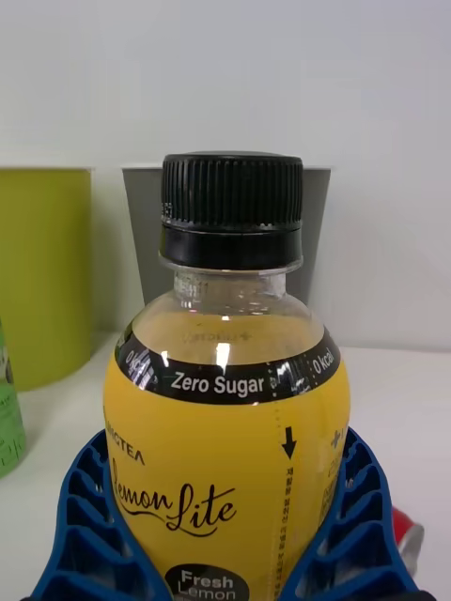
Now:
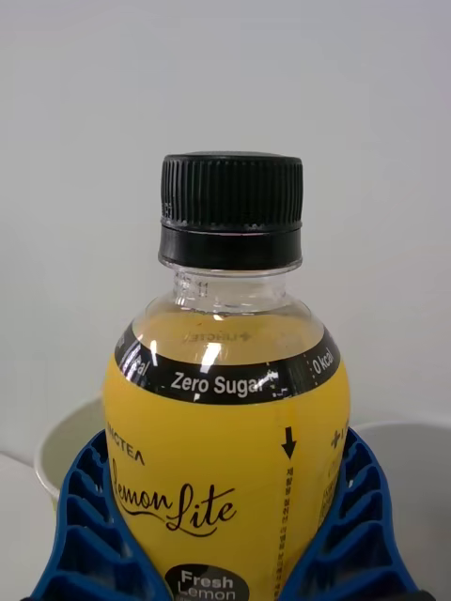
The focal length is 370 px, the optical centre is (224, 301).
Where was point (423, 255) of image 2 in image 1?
[213, 23]
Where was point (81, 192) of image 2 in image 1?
out of view
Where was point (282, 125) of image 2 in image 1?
out of view
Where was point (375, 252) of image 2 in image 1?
[180, 21]
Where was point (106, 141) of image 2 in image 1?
out of view
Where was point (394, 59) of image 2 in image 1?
out of view
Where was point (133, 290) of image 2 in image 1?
out of view
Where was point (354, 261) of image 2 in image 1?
[165, 30]
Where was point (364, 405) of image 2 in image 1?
hidden
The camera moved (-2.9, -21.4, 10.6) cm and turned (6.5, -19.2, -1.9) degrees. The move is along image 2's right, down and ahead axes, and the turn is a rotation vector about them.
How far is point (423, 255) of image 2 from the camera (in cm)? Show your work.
Match in image 1: (213, 23)
Lens distortion: small
Corrected for the turn = (213, 23) rotated by (-6.5, 19.2, 1.9) degrees = (345, 74)
Parallax in y = 74 − 255 = -181 px
Pixels from centre = 74 − 301 = -227 px
Depth = (focal length × move down − pixels from centre × move ahead) / parallax = (370 × (-21.4) − (-227) × 10.6) / (-181) = (-7918 − (-2406.2)) / (-181) = -5511.8 / (-181) = 30.5 cm
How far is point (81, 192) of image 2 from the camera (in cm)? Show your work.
Match in image 1: out of view, so can't triangulate
Depth by eye ≈ 44.8 cm
